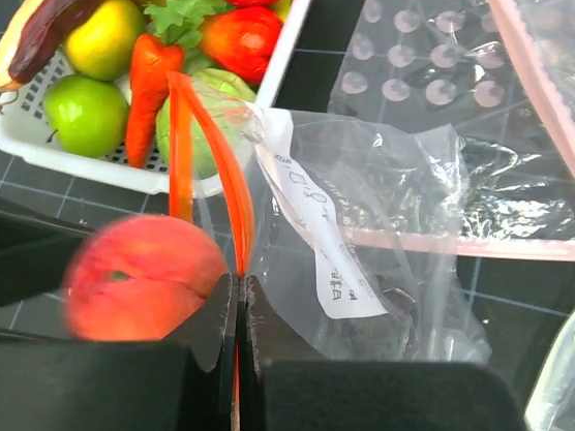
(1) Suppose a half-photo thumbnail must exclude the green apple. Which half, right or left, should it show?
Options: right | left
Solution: right
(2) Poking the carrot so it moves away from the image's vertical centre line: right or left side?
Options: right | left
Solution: right
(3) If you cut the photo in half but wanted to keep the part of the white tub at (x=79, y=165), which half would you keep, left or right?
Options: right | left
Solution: left
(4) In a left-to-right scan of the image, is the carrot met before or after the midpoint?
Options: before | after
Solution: before
